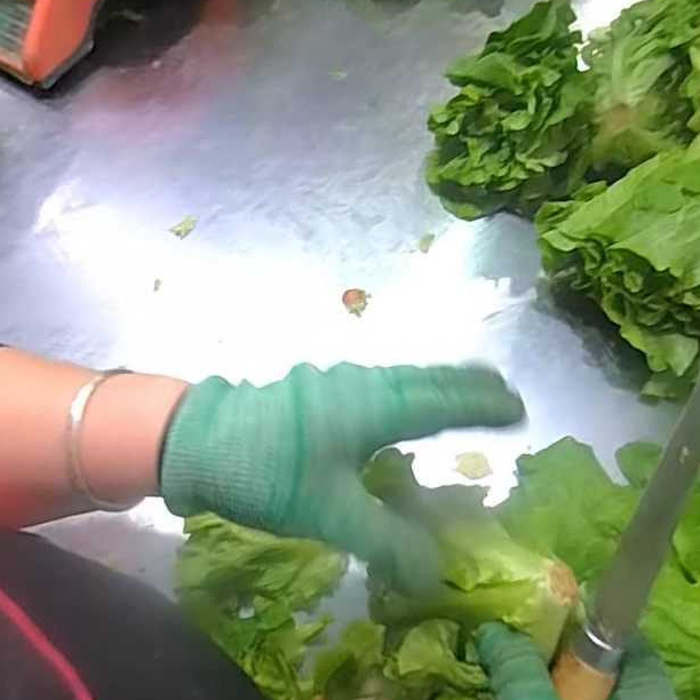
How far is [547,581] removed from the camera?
25.7cm

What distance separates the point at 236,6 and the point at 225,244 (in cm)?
38.1

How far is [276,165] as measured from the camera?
63.6cm

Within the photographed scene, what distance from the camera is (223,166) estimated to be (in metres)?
0.646

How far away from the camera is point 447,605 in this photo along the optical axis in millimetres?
283

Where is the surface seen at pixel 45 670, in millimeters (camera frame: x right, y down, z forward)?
(-92, 97, 206)

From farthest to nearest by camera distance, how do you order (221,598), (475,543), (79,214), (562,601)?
(79,214), (221,598), (475,543), (562,601)

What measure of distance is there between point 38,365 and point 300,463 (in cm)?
13.7

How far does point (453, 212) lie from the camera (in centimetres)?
58.5

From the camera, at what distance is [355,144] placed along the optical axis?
25.33 inches

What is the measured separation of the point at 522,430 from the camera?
474mm

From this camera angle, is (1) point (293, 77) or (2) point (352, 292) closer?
(2) point (352, 292)

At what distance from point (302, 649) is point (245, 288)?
29.1 centimetres

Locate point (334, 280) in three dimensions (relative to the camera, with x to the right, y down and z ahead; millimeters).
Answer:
(-13, -60, 560)

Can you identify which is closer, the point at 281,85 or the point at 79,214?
the point at 79,214

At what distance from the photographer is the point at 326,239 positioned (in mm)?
583

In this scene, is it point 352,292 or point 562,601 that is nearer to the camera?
point 562,601

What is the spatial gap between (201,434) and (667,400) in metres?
0.355

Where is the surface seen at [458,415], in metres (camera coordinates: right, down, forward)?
(0.044, 0.026, 0.262)

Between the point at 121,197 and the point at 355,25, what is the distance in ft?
1.081

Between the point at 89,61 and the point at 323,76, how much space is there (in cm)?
26.8

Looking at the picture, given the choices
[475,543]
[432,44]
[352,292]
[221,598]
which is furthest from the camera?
[432,44]

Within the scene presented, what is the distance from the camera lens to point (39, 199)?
644 mm
